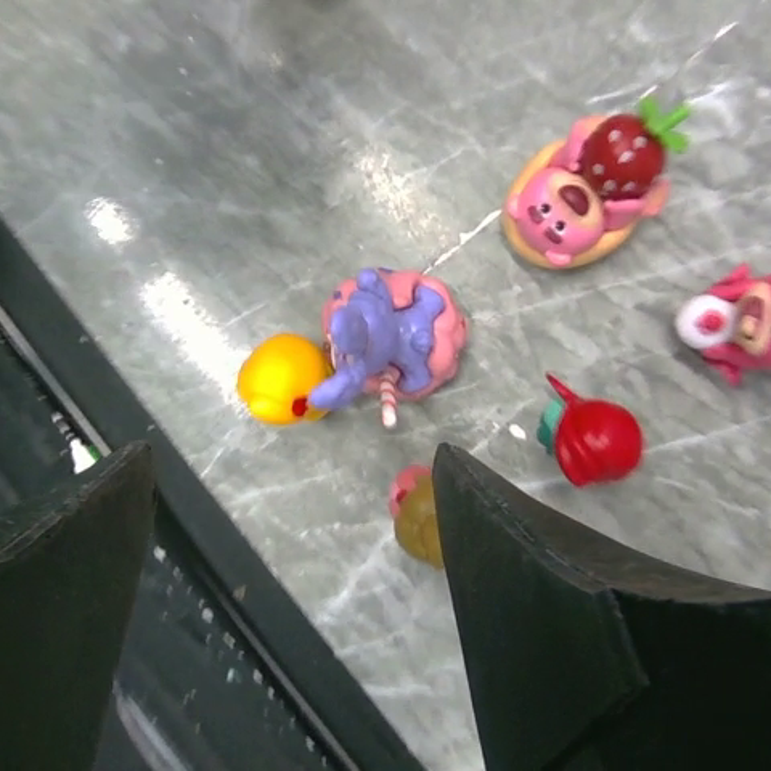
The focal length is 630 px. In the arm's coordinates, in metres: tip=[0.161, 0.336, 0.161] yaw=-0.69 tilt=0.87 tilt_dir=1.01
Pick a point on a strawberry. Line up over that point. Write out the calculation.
Strawberry: pixel (620, 161)
Where the gripper would land: (354, 417)
Gap right in the image ≈ 0.103 m
Gap up in the image ≈ 0.100 m
Image right, in the arm's axes = (cos(yaw), sin(yaw)) = (cos(-0.69), sin(-0.69)) = (0.771, -0.637)
Image up, in the arm's axes = (-sin(yaw), cos(yaw)) = (0.637, 0.771)
Move = gap right * image right + gap up * image up = 0.103 * (0.771, -0.637) + 0.100 * (0.637, 0.771) = (0.143, 0.011) m
New position = tip + move = (0.161, 0.336) + (0.143, 0.011) = (0.304, 0.347) m
Length of the move = sqrt(0.143^2 + 0.011^2) = 0.143 m
Lined up to begin with (within 0.02 m)? 0.143 >= 0.02, so no
